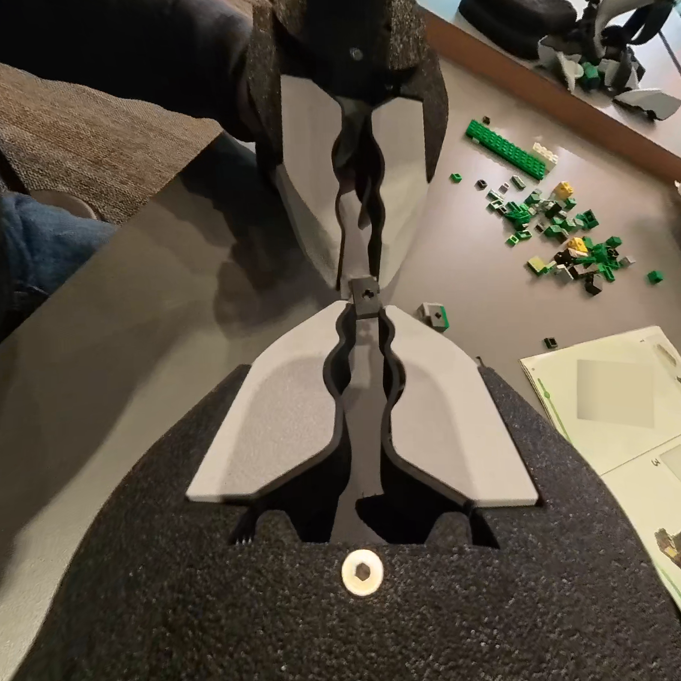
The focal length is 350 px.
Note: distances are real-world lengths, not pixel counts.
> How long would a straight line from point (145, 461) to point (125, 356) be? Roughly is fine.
approximately 12 centimetres
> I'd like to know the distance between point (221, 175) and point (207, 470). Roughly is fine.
approximately 23 centimetres
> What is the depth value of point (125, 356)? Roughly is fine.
approximately 17 centimetres
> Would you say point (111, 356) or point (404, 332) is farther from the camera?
point (111, 356)
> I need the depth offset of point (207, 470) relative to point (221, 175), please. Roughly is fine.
approximately -17 centimetres
